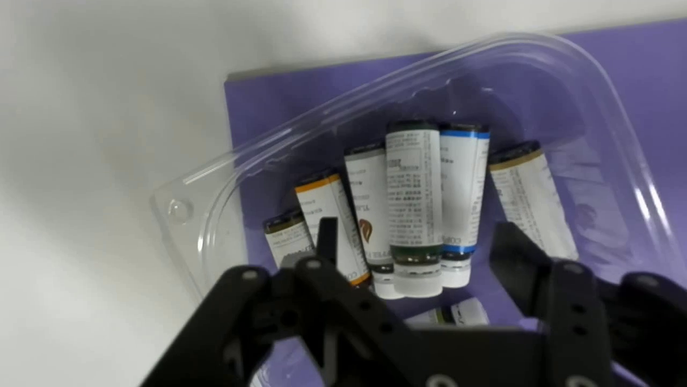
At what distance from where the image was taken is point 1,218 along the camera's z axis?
277mm

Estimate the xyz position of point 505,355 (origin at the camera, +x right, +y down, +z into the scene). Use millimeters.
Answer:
(36, 35, 88)

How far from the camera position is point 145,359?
0.885ft

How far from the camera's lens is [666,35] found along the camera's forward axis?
0.564 feet

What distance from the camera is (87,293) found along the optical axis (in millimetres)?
271

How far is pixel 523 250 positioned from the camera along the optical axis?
0.451 ft

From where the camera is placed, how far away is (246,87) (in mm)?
218

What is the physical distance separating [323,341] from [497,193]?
13.0cm

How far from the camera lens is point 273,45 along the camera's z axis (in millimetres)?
211

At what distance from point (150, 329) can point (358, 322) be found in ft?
0.752

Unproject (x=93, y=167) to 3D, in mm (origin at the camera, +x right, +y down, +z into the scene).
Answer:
(-161, -18, 251)

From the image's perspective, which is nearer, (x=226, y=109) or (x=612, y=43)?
(x=612, y=43)

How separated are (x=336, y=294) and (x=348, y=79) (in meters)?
0.136

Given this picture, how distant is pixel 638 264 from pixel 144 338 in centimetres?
29.5

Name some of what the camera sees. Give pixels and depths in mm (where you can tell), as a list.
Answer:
- gold-banded bottle [533, 201]: 175 mm
- blue-banded bottle [463, 188]: 179 mm
- orange-banded bottle [320, 201]: 193 mm
- green-banded bottle [414, 188]: 182 mm
- clear plastic container [630, 136]

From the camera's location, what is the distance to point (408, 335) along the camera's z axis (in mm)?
84

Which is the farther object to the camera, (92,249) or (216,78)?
(92,249)
